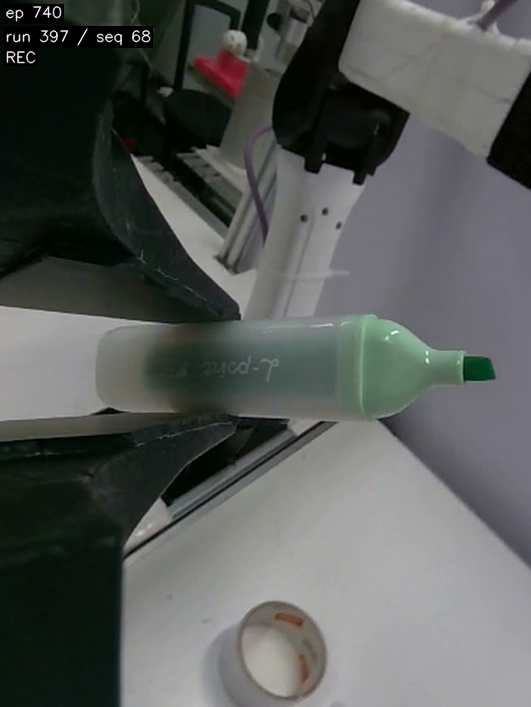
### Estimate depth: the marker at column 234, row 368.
135 millimeters

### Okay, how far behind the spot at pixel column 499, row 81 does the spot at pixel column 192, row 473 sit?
315 millimeters

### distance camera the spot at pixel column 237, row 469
634 millimeters

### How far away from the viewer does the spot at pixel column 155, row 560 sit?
527 millimeters

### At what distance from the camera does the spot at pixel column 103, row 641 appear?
33 millimeters

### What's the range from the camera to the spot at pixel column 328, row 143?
438 millimeters

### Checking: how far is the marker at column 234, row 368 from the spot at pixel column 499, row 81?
247 millimeters

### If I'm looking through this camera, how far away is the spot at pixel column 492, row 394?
728 millimeters

